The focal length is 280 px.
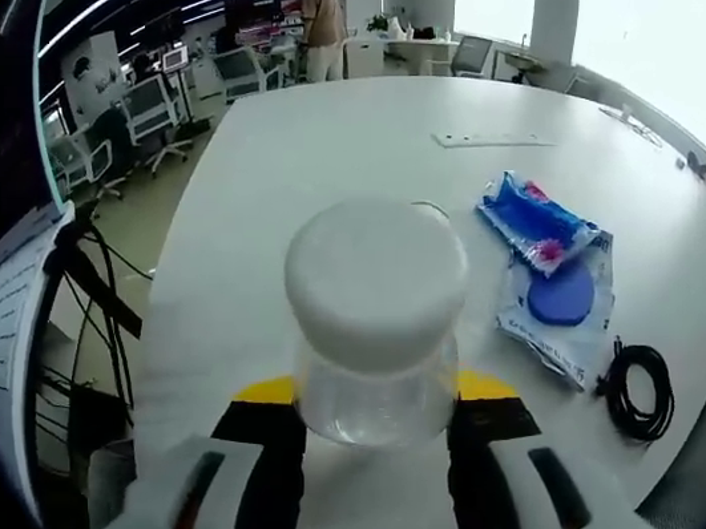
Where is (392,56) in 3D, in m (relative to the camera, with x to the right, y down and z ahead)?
(0.628, -3.679, 3.937)

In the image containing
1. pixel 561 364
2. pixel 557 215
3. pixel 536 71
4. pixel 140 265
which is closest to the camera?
pixel 561 364

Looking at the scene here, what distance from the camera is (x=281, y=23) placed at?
7.185 feet

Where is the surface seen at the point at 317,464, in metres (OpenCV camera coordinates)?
(-0.028, 0.138, 0.157)

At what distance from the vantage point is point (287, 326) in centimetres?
23.3

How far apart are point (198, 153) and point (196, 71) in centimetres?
293.5

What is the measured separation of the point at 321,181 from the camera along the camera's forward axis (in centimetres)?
37.4

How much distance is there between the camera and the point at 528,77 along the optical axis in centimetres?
198.6

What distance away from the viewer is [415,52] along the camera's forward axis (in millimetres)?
2898

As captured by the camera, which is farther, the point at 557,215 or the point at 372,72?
the point at 372,72

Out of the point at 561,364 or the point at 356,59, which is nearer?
the point at 561,364

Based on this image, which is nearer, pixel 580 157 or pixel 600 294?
pixel 600 294

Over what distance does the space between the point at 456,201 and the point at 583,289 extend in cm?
18.8

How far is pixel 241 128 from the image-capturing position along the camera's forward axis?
56.4cm

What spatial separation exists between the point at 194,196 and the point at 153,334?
0.242m

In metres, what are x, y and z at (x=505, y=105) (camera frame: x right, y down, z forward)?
(0.432, -0.457, 0.623)

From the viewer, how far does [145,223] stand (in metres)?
1.658

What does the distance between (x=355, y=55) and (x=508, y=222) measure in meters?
3.014

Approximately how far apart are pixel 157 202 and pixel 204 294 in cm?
218.2

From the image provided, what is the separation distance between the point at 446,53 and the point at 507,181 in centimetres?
343.2

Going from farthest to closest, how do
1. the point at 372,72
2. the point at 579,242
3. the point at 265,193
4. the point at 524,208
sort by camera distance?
the point at 372,72 → the point at 265,193 → the point at 524,208 → the point at 579,242

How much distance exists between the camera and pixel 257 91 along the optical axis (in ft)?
6.914

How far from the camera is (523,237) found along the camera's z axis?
0.257 meters
